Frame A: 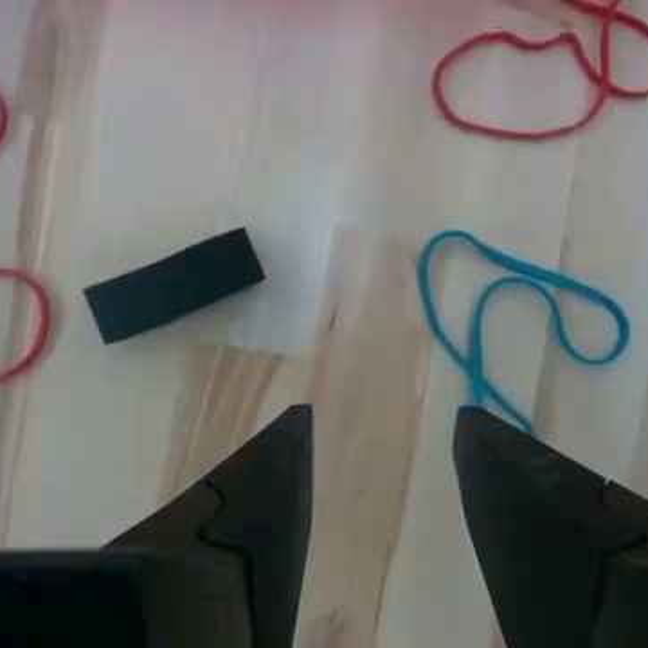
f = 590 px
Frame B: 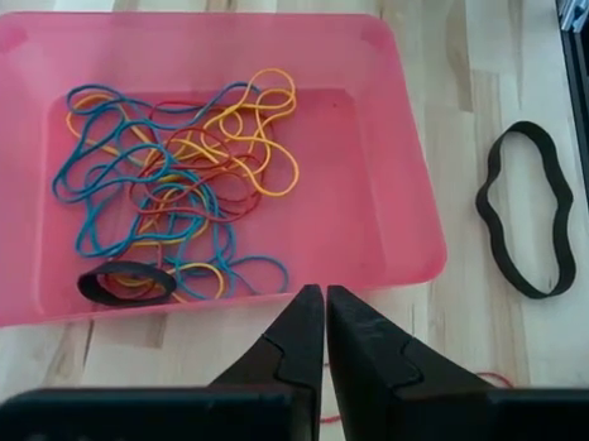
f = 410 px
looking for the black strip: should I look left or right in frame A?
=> left
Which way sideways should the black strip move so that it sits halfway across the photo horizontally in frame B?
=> left
